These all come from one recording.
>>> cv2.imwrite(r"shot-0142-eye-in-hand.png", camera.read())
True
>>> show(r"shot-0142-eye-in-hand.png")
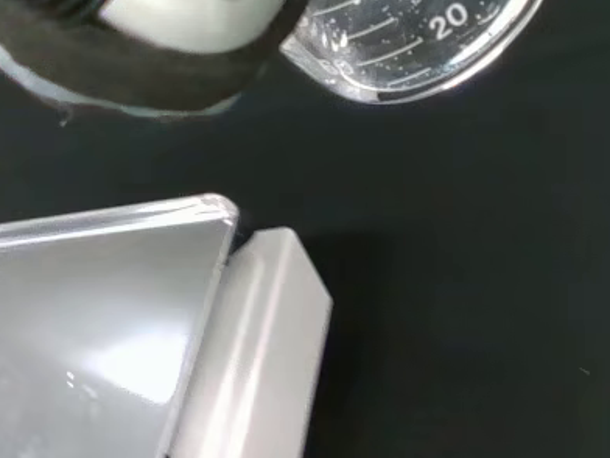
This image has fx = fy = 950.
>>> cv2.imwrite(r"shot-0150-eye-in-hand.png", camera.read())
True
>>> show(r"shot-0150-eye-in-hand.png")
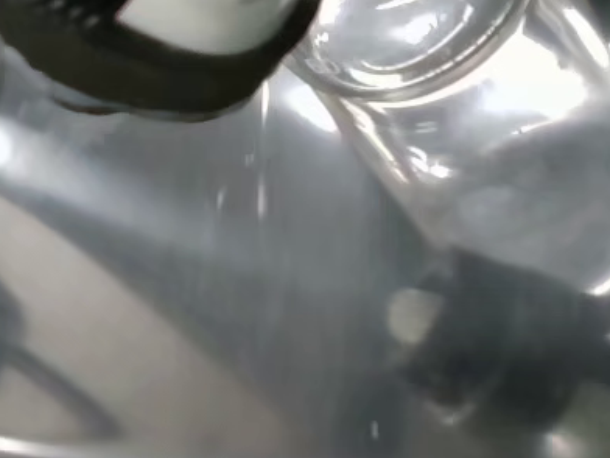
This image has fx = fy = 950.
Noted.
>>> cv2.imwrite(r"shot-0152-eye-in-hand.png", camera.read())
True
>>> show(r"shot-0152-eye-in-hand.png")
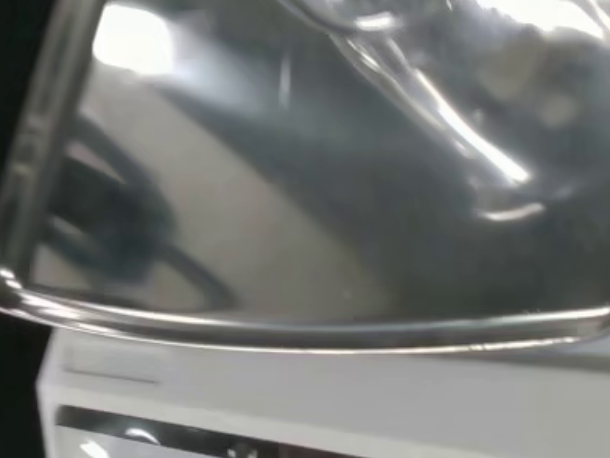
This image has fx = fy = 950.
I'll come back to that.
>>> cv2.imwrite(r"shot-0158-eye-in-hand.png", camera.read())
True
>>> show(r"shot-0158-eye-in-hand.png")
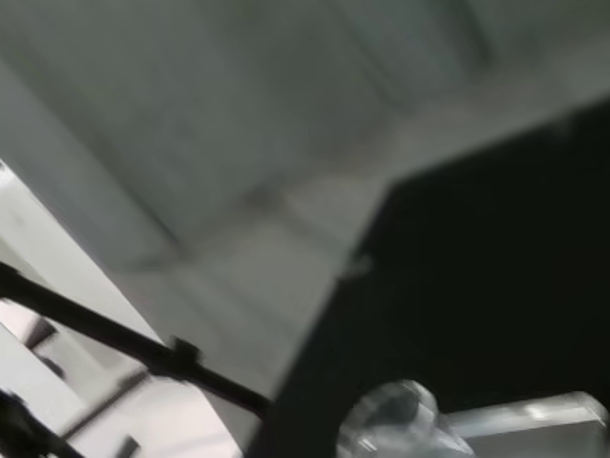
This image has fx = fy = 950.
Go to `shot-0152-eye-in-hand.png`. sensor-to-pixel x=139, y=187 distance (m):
0.244
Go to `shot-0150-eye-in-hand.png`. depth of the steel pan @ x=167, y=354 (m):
0.160
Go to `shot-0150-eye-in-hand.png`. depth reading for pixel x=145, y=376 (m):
0.160
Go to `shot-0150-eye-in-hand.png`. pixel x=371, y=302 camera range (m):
0.144
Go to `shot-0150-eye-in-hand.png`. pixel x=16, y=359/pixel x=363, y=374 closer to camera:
pixel x=363, y=374
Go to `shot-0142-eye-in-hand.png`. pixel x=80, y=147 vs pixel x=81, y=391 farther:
pixel x=80, y=147
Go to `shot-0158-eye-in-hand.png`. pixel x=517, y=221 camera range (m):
0.848
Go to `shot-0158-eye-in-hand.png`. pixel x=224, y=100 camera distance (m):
1.204
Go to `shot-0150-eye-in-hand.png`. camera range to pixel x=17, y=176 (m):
0.204
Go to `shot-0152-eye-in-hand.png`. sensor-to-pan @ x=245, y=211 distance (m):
0.215
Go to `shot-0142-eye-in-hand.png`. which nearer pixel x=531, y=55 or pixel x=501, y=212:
pixel x=501, y=212
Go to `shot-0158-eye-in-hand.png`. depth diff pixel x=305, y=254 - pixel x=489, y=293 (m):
0.544
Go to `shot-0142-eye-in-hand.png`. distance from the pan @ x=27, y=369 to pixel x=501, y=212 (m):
0.221
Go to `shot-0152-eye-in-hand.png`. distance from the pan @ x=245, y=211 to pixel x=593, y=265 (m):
0.087
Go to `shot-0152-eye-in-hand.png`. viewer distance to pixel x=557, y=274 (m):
0.158
